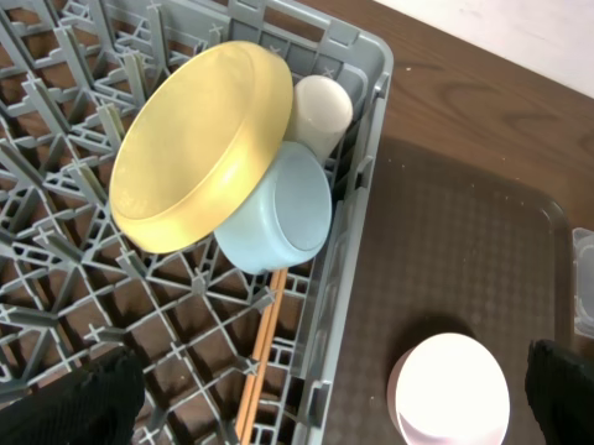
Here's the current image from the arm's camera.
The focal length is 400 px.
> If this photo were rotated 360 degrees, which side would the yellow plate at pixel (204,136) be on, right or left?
left
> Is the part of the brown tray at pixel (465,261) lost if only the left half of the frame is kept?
yes
